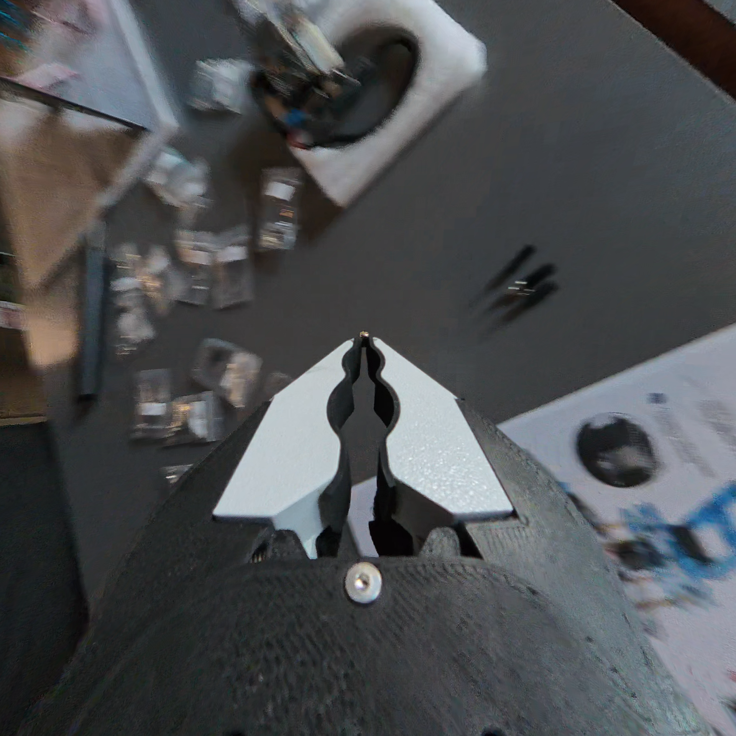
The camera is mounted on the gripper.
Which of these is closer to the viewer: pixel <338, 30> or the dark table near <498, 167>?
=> I'd say the dark table near <498, 167>.
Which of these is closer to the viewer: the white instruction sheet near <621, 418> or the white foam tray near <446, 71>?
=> I'd say the white instruction sheet.
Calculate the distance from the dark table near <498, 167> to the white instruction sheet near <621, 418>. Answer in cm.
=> Straight line: 15.1 cm.
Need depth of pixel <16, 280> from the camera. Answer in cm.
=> Maybe 39.6 cm.
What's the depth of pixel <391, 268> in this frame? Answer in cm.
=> I'd say 20.0 cm.
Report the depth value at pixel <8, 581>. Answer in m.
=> The camera is 0.284 m from pixel <8, 581>.
